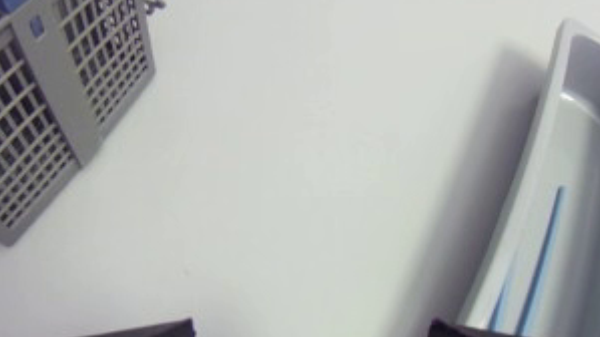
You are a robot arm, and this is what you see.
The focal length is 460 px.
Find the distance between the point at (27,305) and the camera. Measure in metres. 0.198 m
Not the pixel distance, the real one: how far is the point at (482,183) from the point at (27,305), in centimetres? 26.8 cm
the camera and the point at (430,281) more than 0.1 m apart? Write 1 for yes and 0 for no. 1
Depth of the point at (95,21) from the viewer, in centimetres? 19.4 cm
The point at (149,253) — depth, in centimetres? 22.1 cm
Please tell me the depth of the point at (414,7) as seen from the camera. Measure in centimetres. 34.6 cm
